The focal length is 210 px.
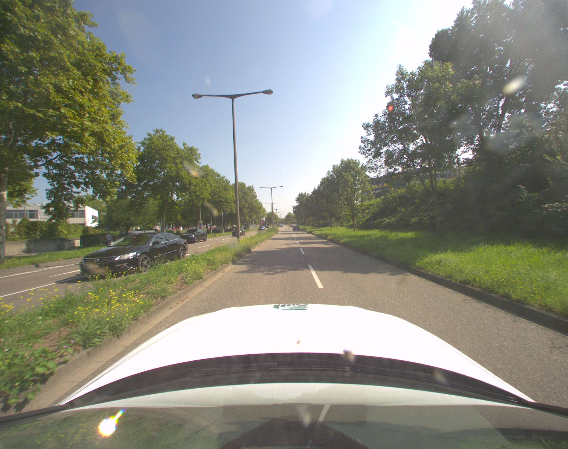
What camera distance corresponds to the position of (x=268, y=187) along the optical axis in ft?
159

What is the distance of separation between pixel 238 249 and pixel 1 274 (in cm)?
1042

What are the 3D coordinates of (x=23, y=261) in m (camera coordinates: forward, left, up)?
(11.32, 14.07, -2.03)

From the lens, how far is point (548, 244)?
6.82 meters

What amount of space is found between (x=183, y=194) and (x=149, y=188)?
11.7ft

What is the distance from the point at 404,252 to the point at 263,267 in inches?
209

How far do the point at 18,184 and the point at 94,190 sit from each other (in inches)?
194

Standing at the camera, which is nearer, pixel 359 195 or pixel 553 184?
pixel 553 184

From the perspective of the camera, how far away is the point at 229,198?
128 ft

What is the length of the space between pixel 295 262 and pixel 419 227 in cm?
1341

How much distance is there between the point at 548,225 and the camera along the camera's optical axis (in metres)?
8.21

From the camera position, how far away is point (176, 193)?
29.6m

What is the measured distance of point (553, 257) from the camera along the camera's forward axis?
562cm

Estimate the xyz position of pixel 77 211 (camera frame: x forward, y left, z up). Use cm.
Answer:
(1626, 1610, 91)

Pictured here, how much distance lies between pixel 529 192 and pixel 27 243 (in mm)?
37081

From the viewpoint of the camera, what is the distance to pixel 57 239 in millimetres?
22100

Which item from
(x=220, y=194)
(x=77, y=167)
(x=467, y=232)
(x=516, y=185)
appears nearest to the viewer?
(x=516, y=185)

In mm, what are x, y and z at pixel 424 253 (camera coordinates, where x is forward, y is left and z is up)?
(7186, -4602, -997)

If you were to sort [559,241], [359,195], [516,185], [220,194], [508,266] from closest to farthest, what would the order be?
1. [508,266]
2. [559,241]
3. [516,185]
4. [359,195]
5. [220,194]

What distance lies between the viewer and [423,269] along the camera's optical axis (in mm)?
6133

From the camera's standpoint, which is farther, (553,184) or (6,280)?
(553,184)

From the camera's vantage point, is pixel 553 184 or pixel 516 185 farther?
pixel 516 185

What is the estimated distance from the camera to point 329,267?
7.37 meters
